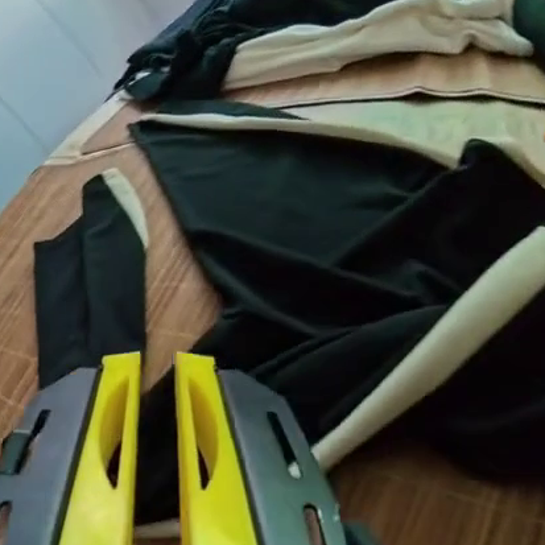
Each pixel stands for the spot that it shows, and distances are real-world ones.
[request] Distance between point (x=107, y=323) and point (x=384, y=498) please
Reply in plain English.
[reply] The estimated distance from point (x=384, y=498) to point (x=107, y=323) is 331 millimetres.
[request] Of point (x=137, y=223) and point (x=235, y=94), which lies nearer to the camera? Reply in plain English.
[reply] In the comparison between point (x=137, y=223) and point (x=235, y=94), the closer to the camera is point (x=137, y=223).
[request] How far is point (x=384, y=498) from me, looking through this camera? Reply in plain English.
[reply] Point (x=384, y=498) appears at a camera distance of 204 millimetres.
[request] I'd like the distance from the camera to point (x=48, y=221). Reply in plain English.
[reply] Along the camera's viewing axis, point (x=48, y=221) is 653 millimetres out.
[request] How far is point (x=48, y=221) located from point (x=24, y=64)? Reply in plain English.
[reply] The distance of point (x=48, y=221) from point (x=24, y=64) is about 1201 millimetres.
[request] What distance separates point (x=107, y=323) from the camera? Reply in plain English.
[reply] From the lens, point (x=107, y=323) is about 389 millimetres away.
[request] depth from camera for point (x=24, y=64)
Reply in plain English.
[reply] The distance from the camera to point (x=24, y=64) is 1286 millimetres.
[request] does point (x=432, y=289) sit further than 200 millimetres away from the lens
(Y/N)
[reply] Y
